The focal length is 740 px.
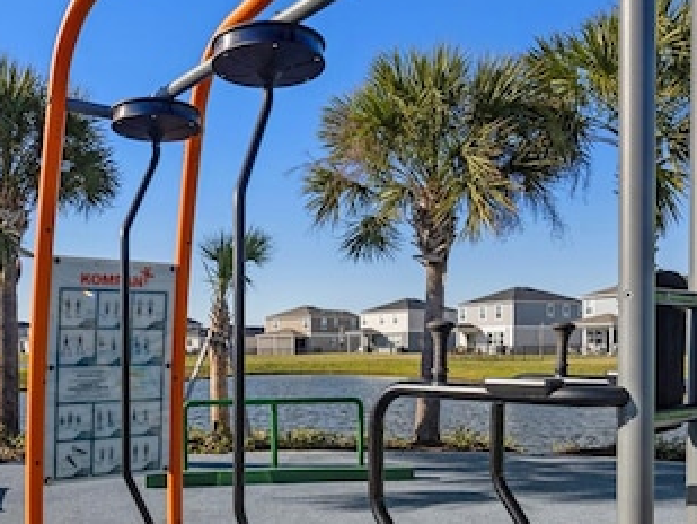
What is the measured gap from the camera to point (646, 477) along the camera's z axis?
144 cm

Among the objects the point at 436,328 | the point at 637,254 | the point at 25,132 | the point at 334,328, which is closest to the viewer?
the point at 637,254

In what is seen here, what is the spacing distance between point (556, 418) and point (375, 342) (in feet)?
154

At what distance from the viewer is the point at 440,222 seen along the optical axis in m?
9.42

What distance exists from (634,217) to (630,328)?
204 millimetres

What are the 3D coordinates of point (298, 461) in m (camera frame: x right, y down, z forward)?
(-0.55, 2.07, 7.73)

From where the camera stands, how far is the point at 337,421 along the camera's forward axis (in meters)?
13.1

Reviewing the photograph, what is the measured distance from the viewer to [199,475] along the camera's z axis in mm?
6347

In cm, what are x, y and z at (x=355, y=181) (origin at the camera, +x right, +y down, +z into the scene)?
(6, -108, 989)

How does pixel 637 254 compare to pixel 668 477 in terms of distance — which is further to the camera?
pixel 668 477

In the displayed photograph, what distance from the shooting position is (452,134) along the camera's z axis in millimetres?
9218

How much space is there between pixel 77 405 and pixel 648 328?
10.5ft

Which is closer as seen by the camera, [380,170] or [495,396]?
[495,396]

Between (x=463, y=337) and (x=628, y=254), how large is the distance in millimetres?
51401

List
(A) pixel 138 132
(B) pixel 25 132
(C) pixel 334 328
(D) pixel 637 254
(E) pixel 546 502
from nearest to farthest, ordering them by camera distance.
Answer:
1. (D) pixel 637 254
2. (A) pixel 138 132
3. (E) pixel 546 502
4. (B) pixel 25 132
5. (C) pixel 334 328

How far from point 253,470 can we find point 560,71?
5.89 meters

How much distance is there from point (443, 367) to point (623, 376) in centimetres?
57

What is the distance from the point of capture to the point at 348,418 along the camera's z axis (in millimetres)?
13478

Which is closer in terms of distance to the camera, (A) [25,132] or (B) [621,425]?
(B) [621,425]

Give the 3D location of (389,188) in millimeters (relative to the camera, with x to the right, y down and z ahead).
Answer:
(481, -942, 9505)

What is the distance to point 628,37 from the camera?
4.74 feet

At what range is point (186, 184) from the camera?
3950mm

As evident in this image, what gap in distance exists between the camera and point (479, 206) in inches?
351
